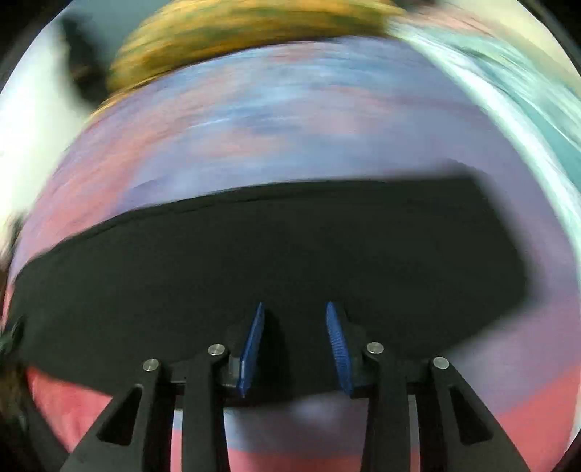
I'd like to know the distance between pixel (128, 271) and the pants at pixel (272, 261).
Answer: 0.122 m
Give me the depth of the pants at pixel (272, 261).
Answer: 0.140 m
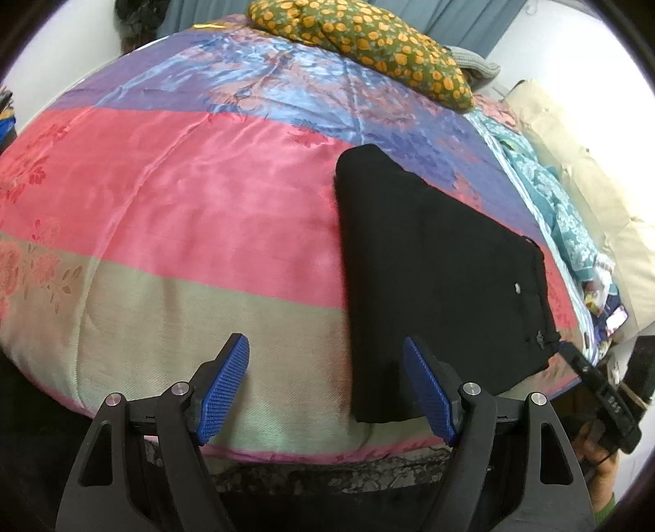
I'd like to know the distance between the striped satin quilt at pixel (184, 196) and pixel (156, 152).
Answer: 0.088 m
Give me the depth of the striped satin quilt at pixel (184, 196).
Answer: 0.183 m
